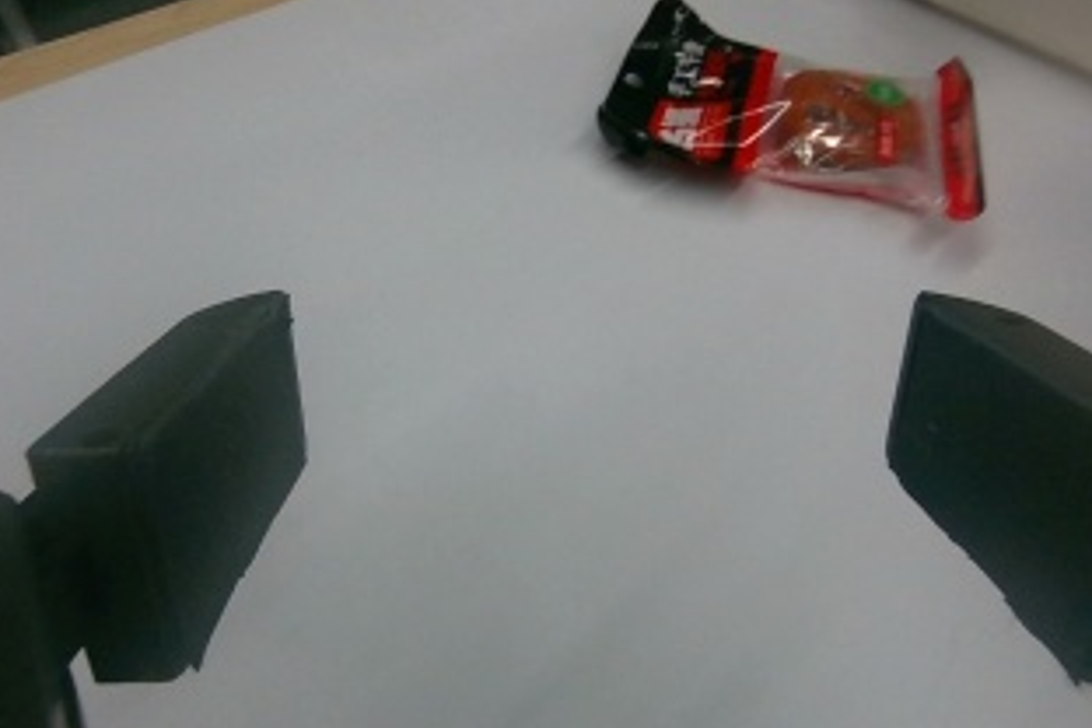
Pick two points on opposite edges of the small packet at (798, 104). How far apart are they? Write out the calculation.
Real size ≈ 15.1 cm
Opposite edges: (622, 69), (976, 141)
Size in pixels = sqrt((976 - 622)^2 + (141 - 69)^2) = 361 px
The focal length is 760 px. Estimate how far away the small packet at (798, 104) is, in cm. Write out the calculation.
Distance from the camera = focal length * real size / size in pixels = 760 * 15.1 / 361 = 31.8 cm
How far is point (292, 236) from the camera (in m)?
0.285
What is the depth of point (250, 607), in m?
0.197
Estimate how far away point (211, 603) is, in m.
0.076
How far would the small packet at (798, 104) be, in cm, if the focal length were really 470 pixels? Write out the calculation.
Distance from the camera = focal length * real size / size in pixels = 470 * 15.1 / 361 = 19.7 cm
